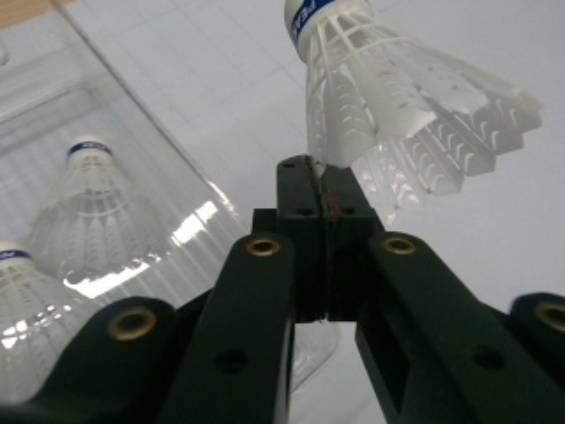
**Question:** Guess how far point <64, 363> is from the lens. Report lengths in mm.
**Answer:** Approximately 55 mm

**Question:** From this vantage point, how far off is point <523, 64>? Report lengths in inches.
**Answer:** Approximately 13.4 in

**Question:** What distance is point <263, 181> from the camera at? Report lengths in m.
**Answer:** Approximately 0.264 m

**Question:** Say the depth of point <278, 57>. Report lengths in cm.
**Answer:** Approximately 31.2 cm

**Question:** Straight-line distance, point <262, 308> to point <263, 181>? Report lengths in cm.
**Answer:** Approximately 20.4 cm

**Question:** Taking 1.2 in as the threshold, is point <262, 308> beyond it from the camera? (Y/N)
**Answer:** Y

